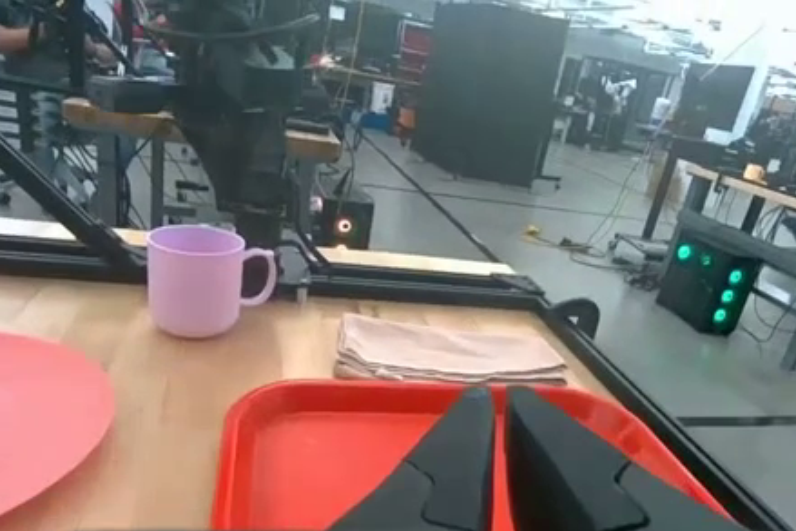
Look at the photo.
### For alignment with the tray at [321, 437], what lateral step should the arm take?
left by 106 millimeters

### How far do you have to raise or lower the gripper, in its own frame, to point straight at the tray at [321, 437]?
down by 186 millimeters

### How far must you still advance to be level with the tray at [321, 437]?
approximately 293 millimeters

